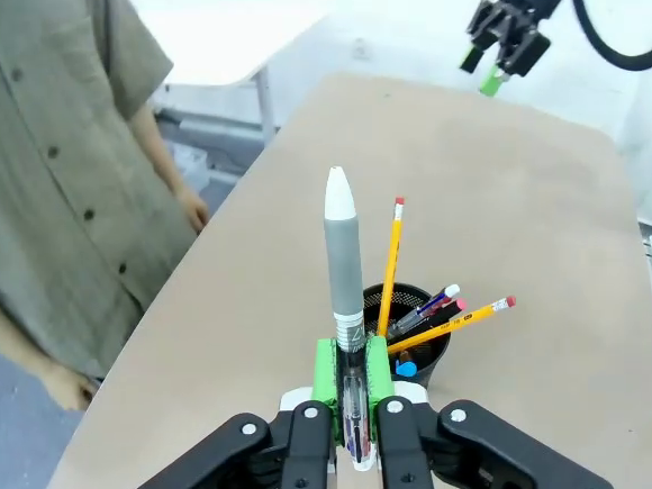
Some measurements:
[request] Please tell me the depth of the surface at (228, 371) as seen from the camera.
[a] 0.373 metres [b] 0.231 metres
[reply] a
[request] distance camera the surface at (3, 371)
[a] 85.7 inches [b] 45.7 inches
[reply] b
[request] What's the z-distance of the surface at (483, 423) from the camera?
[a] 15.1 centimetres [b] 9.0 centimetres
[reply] b
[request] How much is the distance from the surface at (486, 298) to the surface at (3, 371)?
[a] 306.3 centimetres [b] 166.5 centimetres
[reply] b
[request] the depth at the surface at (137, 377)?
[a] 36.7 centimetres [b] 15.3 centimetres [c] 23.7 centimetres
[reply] a
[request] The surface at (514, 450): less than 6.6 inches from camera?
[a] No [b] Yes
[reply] b
